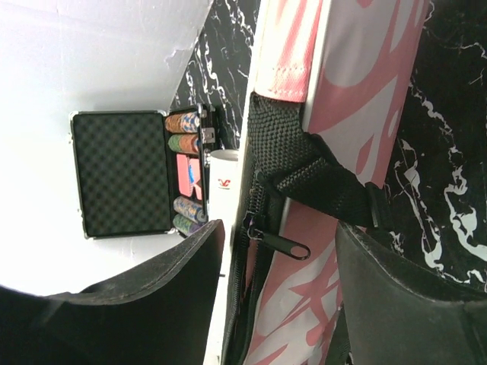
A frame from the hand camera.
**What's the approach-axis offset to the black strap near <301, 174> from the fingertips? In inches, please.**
0.5 in.

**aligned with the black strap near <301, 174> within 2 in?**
Yes.

